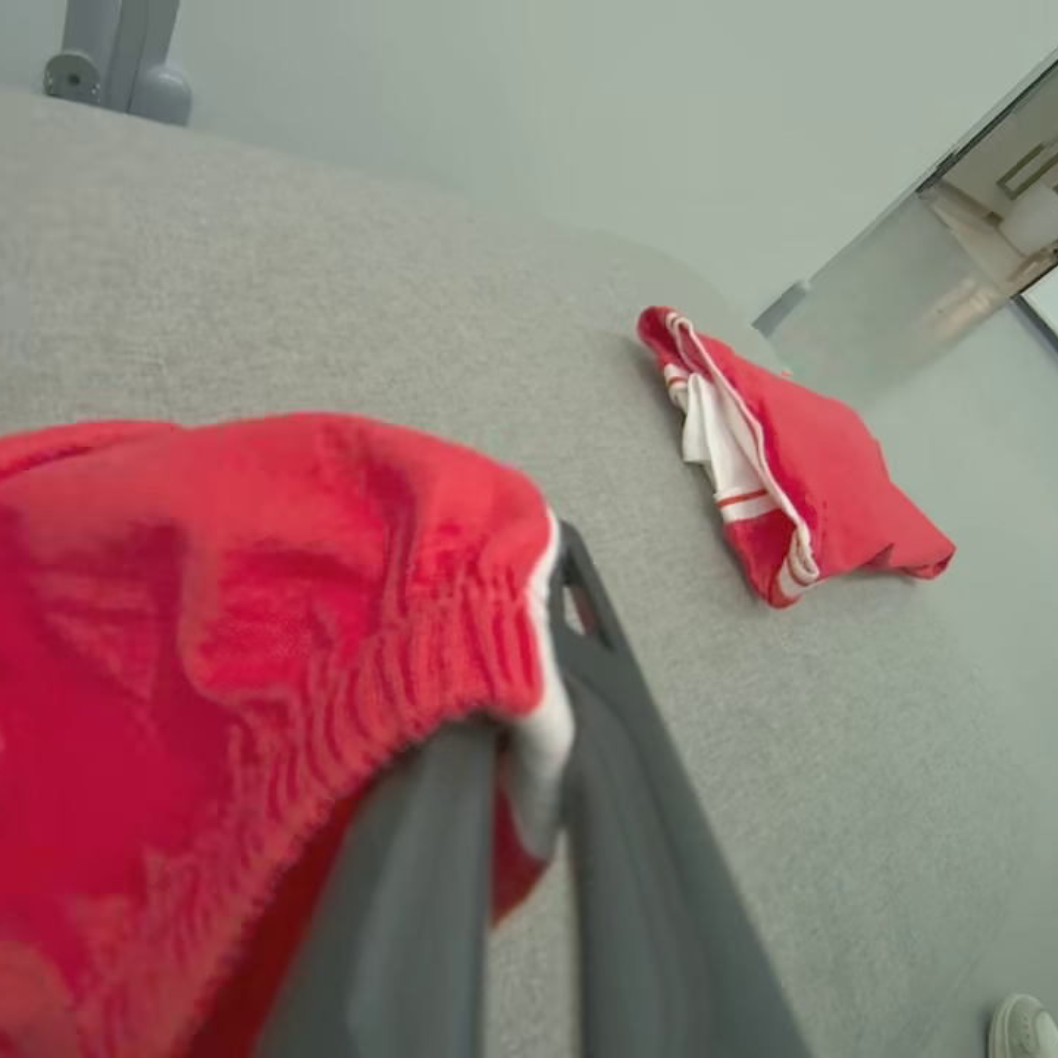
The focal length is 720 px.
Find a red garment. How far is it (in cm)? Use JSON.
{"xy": [823, 519], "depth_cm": 35.1}
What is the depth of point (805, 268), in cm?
110.6
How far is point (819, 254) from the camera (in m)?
1.084
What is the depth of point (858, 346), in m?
2.060
